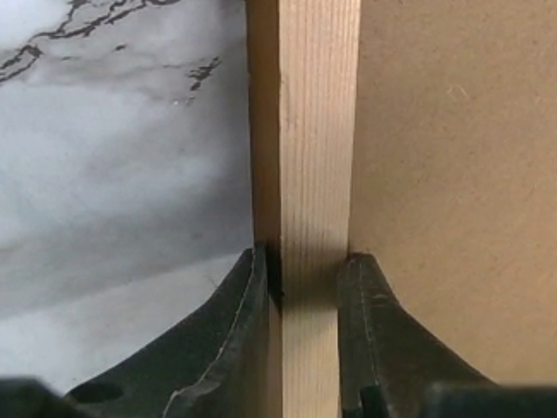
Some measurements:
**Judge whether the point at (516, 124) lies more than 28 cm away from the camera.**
no

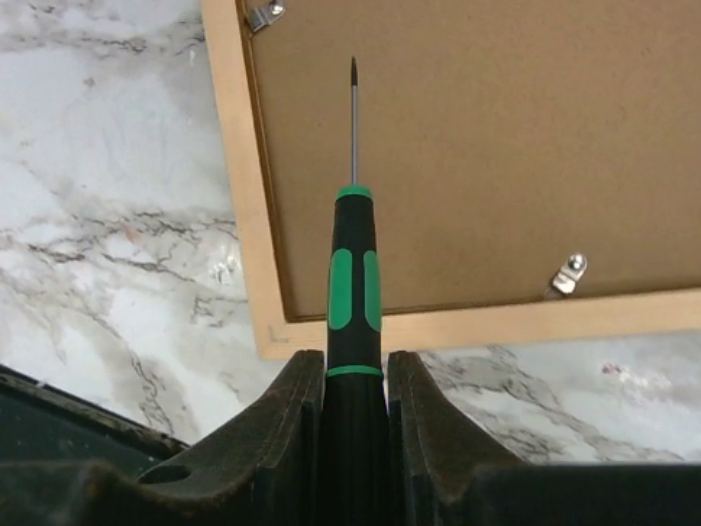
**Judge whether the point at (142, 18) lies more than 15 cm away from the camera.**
yes

